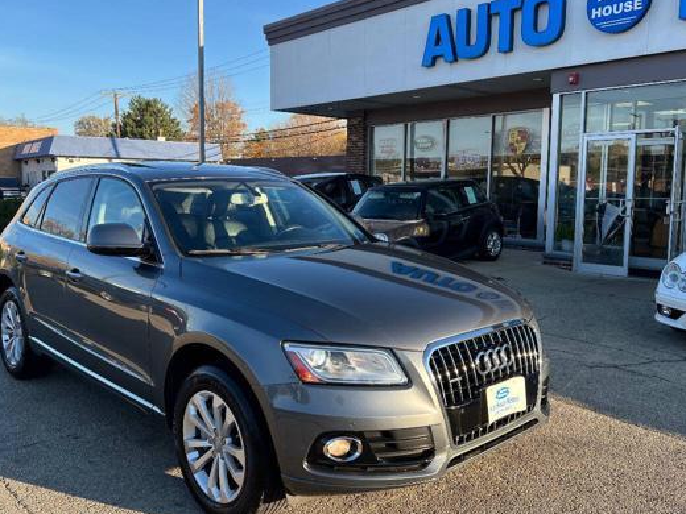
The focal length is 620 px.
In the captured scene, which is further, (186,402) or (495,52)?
(495,52)

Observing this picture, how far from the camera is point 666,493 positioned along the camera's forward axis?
127 inches

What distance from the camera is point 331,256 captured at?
11.6 feet

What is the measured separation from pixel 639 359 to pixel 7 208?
46.0ft

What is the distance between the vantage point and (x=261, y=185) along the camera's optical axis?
4174 millimetres

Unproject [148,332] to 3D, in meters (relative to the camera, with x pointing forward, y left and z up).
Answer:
(3.27, 1.03, -0.40)

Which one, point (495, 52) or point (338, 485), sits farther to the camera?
point (495, 52)

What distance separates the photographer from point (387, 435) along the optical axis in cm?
256

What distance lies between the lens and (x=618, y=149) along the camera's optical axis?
10517mm

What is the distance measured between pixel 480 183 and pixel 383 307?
13.0m

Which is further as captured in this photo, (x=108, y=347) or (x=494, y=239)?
(x=494, y=239)

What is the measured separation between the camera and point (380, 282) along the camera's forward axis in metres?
3.11

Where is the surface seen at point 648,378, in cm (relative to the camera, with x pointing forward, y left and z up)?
(500, -243, -97)

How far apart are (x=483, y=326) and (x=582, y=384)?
95.4 inches

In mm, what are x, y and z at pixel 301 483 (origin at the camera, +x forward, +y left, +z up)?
(2584, 172, -935)

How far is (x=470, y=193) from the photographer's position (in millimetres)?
11412

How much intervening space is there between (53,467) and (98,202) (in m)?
1.68

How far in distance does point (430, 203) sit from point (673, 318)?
5.12m

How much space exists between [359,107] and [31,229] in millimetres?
12901

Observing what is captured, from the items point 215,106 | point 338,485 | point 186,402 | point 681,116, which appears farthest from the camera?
point 215,106

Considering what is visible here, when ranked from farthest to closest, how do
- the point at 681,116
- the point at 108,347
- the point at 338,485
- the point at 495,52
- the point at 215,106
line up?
the point at 215,106 → the point at 495,52 → the point at 681,116 → the point at 108,347 → the point at 338,485

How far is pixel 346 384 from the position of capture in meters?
2.55

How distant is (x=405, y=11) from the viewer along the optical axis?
13626 mm
